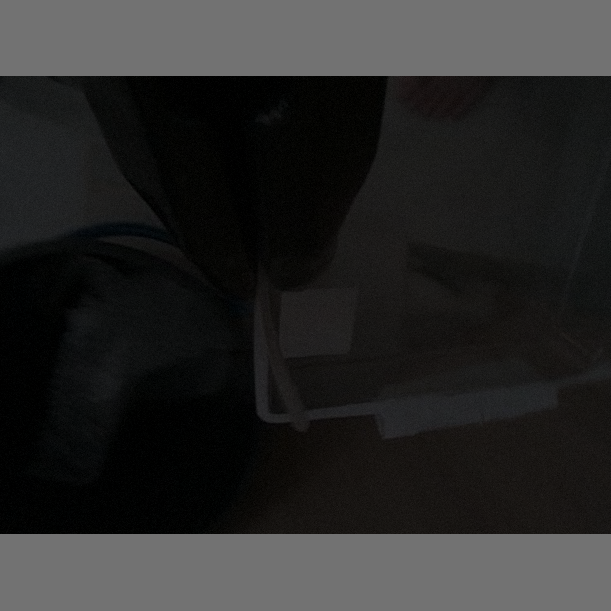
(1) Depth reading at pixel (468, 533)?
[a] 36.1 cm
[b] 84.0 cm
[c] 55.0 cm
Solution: a
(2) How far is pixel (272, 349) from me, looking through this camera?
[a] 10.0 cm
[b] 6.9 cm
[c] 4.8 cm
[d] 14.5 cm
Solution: a
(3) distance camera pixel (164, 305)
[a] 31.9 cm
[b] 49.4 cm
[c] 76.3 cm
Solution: b
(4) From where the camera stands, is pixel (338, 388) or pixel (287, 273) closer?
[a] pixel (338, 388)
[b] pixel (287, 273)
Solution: b
